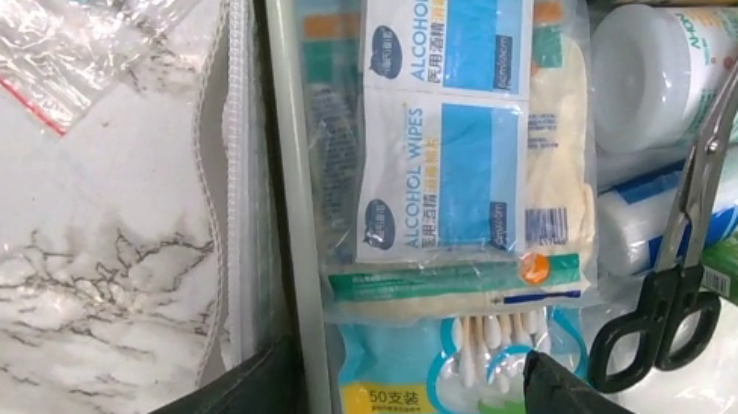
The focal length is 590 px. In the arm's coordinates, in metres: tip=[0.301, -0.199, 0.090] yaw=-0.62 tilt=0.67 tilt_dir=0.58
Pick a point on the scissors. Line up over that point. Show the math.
Scissors: at (672, 299)
Going straight down, the gripper lands at: (370, 320)
Offset right in the picture: about 0.103 m
Offset up in the picture: about 0.001 m
Picture right, in the arm's axes = (cos(yaw), sin(yaw)) = (cos(-0.62), sin(-0.62)) = (0.814, -0.581)
Picture up, in the arm's axes = (-sin(yaw), cos(yaw)) = (0.581, 0.814)
Move = offset right * picture right + offset up * picture up = 0.103 * (0.814, -0.581) + 0.001 * (0.581, 0.814) = (0.084, -0.059) m
New position = tip + move = (0.301, -0.199) + (0.084, -0.059) = (0.385, -0.258) m
Distance to move = sqrt(0.084^2 + (-0.059)^2) = 0.103 m
Already lined up (within 0.02 m)? 0.103 >= 0.02, so no
